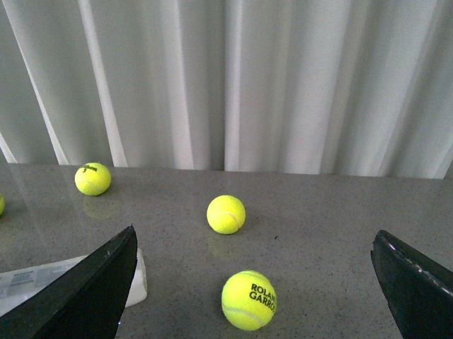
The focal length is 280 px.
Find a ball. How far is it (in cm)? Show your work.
Location: (249, 298)
Opposite edges: (221, 300), (276, 300)
Size in the image = 276 - 221 = 55 px
Actual size ~ 6.5 cm
Distance from the camera = focal length * actual size / size in the image = 280 * 6.5 / 55 = 33.1 cm
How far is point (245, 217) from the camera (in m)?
0.501
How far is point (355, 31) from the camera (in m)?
0.550
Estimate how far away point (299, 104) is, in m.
0.620
